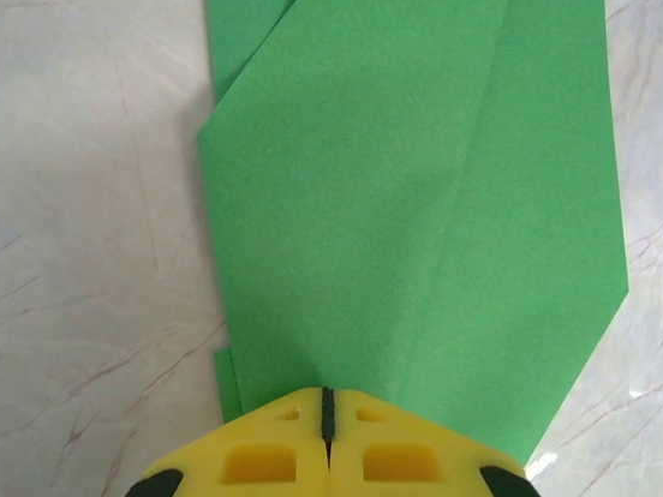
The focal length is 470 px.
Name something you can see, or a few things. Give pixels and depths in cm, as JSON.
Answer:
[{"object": "paper sheet", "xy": [428, 190], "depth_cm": 10.1}]

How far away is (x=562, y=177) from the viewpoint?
115 mm

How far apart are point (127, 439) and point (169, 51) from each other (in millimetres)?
68

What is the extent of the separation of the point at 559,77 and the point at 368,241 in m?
0.064

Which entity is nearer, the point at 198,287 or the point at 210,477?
the point at 210,477

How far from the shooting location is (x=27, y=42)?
72 millimetres

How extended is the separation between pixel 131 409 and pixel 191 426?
1.1 cm

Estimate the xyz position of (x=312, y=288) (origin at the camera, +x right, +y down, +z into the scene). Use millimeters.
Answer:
(-4, 8, 92)

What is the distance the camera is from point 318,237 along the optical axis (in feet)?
0.300

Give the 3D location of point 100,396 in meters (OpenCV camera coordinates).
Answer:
(-0.040, 0.025, 0.080)

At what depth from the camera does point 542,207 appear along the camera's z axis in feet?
0.372

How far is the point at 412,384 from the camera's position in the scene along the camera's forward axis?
0.342 feet

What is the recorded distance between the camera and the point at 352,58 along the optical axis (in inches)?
3.58

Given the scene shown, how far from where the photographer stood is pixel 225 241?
8.5 cm

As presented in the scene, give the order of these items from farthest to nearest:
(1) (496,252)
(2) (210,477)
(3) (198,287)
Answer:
(1) (496,252)
(3) (198,287)
(2) (210,477)

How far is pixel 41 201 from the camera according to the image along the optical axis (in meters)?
0.074

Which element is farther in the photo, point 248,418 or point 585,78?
point 585,78

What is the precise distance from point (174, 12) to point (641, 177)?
123mm
